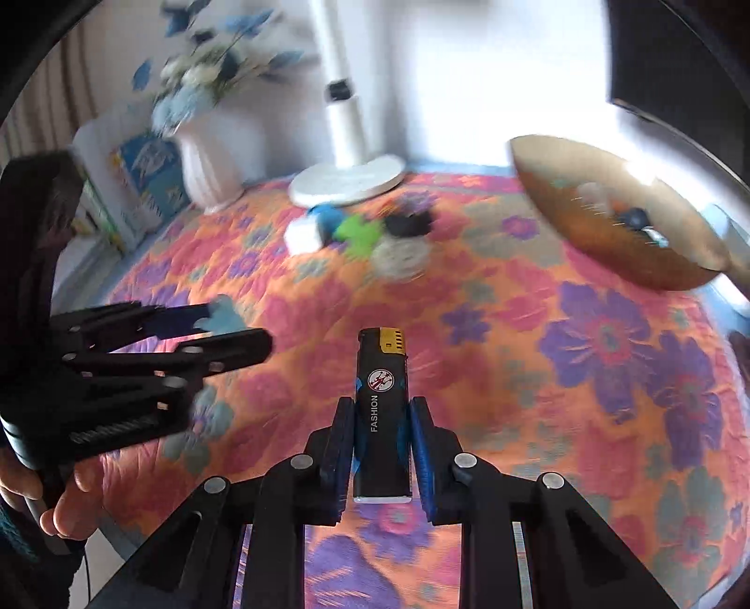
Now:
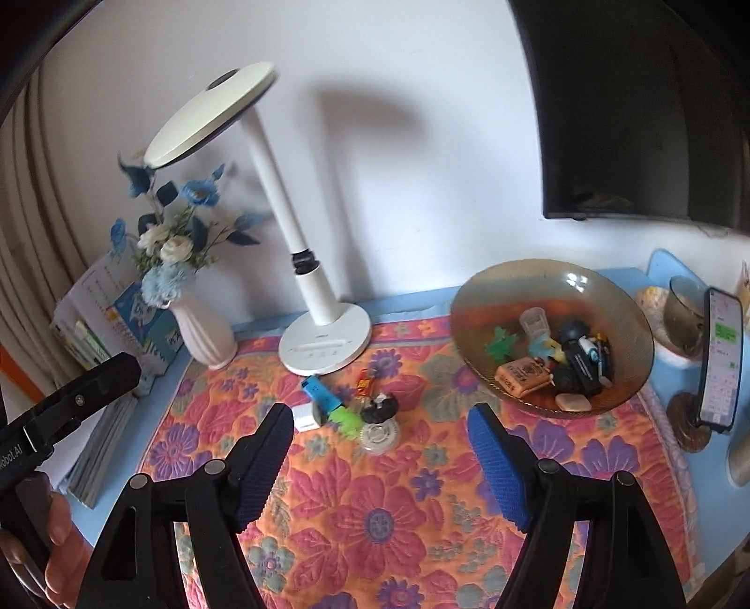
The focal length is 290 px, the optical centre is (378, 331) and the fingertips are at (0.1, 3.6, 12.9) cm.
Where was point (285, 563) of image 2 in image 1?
[219, 424]
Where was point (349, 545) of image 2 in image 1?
[327, 402]
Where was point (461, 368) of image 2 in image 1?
[512, 217]
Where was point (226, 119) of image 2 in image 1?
out of view
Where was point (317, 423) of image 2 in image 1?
[317, 243]
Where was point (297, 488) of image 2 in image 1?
[267, 318]
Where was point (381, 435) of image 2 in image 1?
[405, 254]
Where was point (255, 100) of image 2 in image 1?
out of view
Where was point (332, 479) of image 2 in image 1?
[321, 306]
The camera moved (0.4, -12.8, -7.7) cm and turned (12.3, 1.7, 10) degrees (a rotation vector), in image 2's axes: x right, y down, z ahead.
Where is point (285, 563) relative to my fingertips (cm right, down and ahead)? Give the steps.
Same point in image 1: (219, 424)
Lens distortion: too large to triangulate
Estimated depth ≈ 21.2 cm
Right of the camera ≈ -9.4 cm
Down from the camera ≈ 23.6 cm
Offset = (right, down, depth) - fingertips = (-9.4, 23.6, 21.2) - (0.1, 3.6, 12.9) = (-9.5, 20.0, 8.3) cm
Would closing now pinch that exact spot? no
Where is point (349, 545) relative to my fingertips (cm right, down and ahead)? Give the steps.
Same point in image 1: (327, 402)
Lens distortion: too large to triangulate
Estimated depth ≈ 22.3 cm
Right of the camera ≈ -2.7 cm
Down from the camera ≈ 20.7 cm
Offset = (right, down, depth) - fingertips = (-2.7, 20.7, 22.3) - (0.1, 3.6, 12.9) = (-2.8, 17.1, 9.4) cm
Would closing now pinch that exact spot? no
